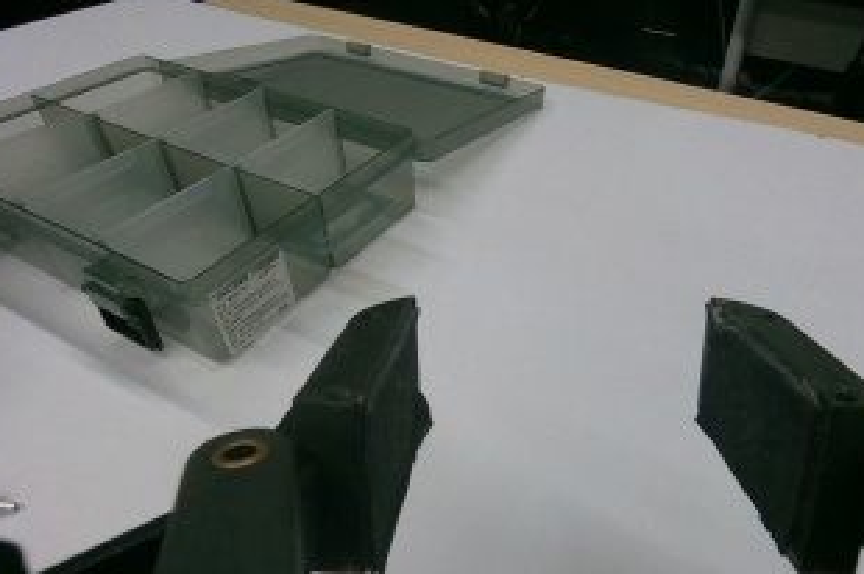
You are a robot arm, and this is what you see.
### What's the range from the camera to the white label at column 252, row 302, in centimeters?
That's 23 cm.

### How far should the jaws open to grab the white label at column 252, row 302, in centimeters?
3 cm wide.

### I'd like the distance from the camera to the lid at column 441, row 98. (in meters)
Estimated at 0.40 m.

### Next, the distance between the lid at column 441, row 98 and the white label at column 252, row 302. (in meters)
It's about 0.22 m.

